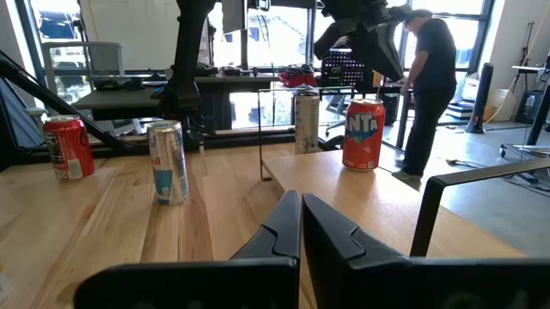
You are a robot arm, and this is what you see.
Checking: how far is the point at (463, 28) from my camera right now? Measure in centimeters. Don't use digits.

four hundred forty-four centimetres

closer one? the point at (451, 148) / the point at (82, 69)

the point at (82, 69)

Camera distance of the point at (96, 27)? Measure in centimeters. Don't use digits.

two hundred ninety-six centimetres

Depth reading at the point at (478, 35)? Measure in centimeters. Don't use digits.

four hundred fifty-four centimetres

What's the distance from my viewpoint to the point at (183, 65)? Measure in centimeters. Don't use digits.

sixty-three centimetres

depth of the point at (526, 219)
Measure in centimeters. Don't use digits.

one hundred ninety-six centimetres

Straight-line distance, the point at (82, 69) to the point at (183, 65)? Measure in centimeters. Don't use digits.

two hundred twenty-one centimetres

